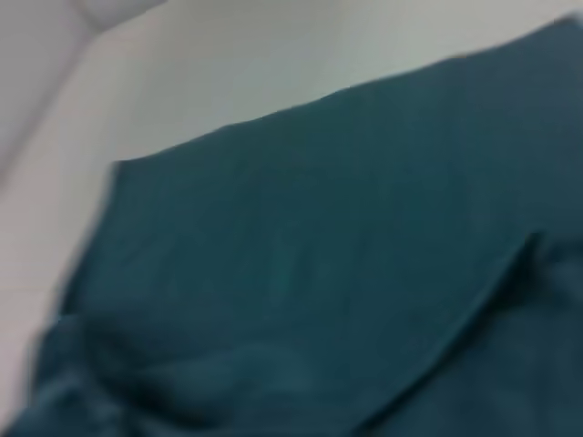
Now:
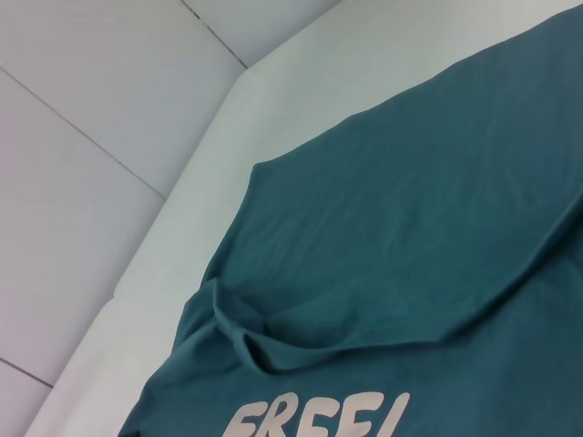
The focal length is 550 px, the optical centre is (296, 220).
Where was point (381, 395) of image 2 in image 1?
out of view
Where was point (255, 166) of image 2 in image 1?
[114, 163]
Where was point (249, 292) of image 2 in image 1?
[111, 331]
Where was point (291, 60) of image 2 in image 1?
[158, 34]
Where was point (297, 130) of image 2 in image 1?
[167, 126]
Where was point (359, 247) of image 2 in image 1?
[246, 292]
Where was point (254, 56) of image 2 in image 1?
[112, 19]
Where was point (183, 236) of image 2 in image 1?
[24, 238]
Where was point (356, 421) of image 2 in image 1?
out of view
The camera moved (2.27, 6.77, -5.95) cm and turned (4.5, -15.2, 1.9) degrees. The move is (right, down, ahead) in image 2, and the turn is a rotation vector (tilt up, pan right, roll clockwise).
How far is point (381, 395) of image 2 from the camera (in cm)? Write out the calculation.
Match in image 1: out of view, so can't triangulate
Depth by eye ≈ 36.2 cm
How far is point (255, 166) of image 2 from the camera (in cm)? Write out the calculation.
Match in image 1: (114, 163)
Lens distortion: small
Corrected for the turn = (114, 163) rotated by (-4.5, 15.2, -1.9) degrees = (266, 212)
Parallax in y = 212 − 166 = 46 px
Pixels from centre = 212 − 220 = -8 px
Depth = (focal length × move down − pixels from centre × move ahead) ÷ parallax = (550 × 6.77 − (-8) × (-5.95)) ÷ 46 = (3723.5 − 47.6) ÷ 46 = 3675.9 ÷ 46 = 79.9 cm
